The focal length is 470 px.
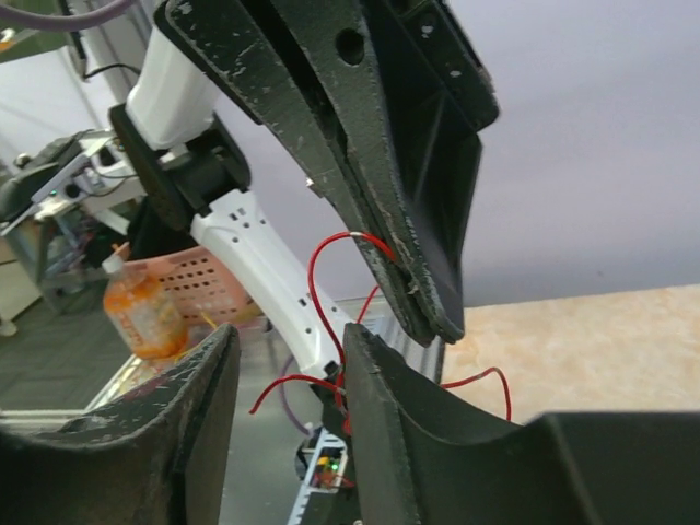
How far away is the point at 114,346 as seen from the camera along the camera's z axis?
2.661 metres

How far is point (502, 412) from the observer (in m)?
0.531

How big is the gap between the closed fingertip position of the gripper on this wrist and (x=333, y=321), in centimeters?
30.2

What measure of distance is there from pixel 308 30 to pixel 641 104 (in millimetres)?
568

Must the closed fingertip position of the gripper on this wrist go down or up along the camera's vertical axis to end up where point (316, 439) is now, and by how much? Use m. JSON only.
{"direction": "down", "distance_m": 0.193}

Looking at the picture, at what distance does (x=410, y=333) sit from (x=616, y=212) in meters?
0.604

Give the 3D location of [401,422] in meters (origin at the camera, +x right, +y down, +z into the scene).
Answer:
(0.008, 0.025, 0.075)

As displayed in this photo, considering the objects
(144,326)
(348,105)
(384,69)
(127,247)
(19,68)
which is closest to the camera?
(348,105)

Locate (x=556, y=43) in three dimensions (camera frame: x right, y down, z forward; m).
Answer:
(0.230, -0.247, 0.553)

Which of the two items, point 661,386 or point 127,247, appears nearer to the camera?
point 661,386

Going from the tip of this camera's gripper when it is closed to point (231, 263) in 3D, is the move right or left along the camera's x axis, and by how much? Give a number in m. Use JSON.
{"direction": "left", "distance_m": 0.097}

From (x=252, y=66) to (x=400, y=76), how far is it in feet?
0.158

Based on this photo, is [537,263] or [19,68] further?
[19,68]

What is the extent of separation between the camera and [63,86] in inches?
107.54

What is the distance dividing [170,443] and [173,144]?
407 mm

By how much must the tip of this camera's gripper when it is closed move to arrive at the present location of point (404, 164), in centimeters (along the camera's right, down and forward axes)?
(3.4, -5.1, -0.2)

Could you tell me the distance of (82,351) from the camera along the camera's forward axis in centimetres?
274.8

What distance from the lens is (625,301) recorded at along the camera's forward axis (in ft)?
2.041

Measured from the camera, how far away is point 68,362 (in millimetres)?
2684

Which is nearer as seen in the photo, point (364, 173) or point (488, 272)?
point (364, 173)

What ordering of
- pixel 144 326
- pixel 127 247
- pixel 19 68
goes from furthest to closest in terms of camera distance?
pixel 19 68 > pixel 127 247 > pixel 144 326

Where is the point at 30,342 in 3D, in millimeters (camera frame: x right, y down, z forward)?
(-2281, 574, 3151)

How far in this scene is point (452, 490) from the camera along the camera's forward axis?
5.2 cm

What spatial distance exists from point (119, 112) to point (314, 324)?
0.858ft

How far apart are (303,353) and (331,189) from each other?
1.059ft

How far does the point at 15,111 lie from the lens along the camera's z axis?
110.04 inches

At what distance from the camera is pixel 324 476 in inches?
20.42
